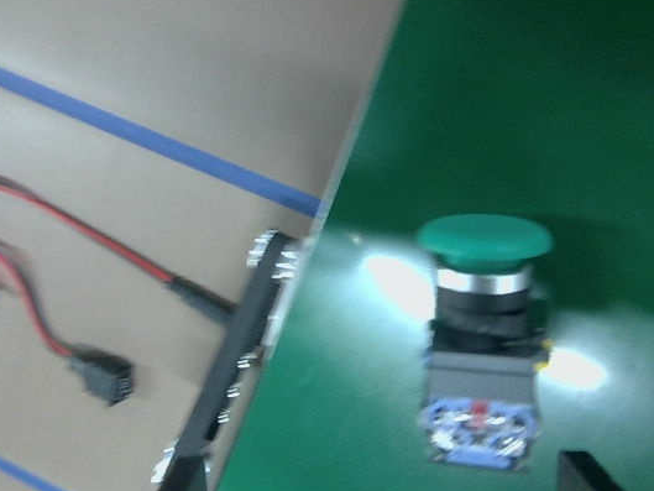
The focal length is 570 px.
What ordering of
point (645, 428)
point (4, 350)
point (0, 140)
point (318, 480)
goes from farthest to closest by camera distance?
point (4, 350) > point (0, 140) > point (318, 480) > point (645, 428)

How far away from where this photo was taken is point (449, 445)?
0.630 feet

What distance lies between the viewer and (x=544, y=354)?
0.616 ft

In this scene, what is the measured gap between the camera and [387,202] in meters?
0.212

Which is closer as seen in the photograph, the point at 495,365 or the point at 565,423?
the point at 495,365

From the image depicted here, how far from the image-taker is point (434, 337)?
7.70 inches

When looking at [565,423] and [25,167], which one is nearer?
[565,423]

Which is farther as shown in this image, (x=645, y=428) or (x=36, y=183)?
(x=36, y=183)

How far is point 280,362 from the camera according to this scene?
234 millimetres

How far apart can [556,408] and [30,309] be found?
35.6 centimetres

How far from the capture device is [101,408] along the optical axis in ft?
1.339

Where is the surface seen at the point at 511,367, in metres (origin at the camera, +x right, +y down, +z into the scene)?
(0.060, 0.040, 0.184)

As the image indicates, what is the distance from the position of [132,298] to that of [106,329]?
32mm

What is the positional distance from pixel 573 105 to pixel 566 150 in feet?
0.048

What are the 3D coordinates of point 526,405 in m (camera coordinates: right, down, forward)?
(0.064, 0.051, 0.182)

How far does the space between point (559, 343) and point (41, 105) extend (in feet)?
1.100

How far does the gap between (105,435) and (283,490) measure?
22.2 centimetres

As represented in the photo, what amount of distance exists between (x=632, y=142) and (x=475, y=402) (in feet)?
0.329

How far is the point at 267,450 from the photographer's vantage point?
242 mm

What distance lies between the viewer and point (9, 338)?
16.36 inches

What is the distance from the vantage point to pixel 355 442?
0.232 metres

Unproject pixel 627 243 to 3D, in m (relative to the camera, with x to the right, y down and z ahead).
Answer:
(0.102, -0.001, 0.194)

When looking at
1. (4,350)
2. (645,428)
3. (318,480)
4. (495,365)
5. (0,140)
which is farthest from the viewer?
(4,350)
